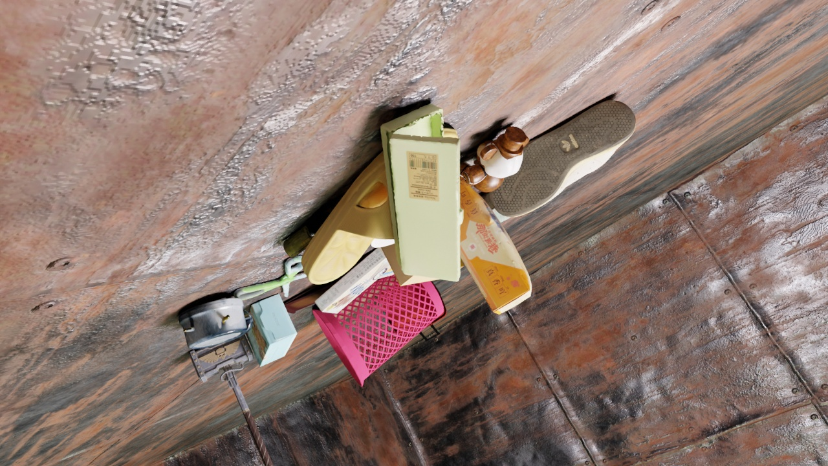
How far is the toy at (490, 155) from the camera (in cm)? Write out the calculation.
Edge pixels: (466, 182), (525, 133)
True span across the view: about 10.0 cm
Apparent span = sqrt((525 - 466)^2 + (182 - 133)^2) = 77 px
Focal length: about 590 px
Distance from the camera = focal length * true span / apparent span = 590 * 10.0 / 77 = 76.6 cm
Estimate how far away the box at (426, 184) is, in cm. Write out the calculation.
Edge pixels: (417, 109), (433, 280)
True span across the view: about 18.0 cm
Apparent span = sqrt((433 - 417)^2 + (280 - 109)^2) = 172 px
Distance from the camera = focal length * true span / apparent span = 590 * 18.0 / 172 = 61.7 cm
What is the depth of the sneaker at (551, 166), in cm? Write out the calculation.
Edge pixels: (490, 204), (631, 109)
True span across the view: about 26.1 cm
Apparent span = sqrt((631 - 490)^2 + (204 - 109)^2) = 170 px
Distance from the camera = focal length * true span / apparent span = 590 * 26.1 / 170 = 90.6 cm
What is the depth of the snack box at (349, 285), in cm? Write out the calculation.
Edge pixels: (318, 307), (387, 259)
True span across the view: about 14.7 cm
Apparent span = sqrt((387 - 318)^2 + (307 - 259)^2) = 84 px
Distance from the camera = focal length * true span / apparent span = 590 * 14.7 / 84 = 103.2 cm
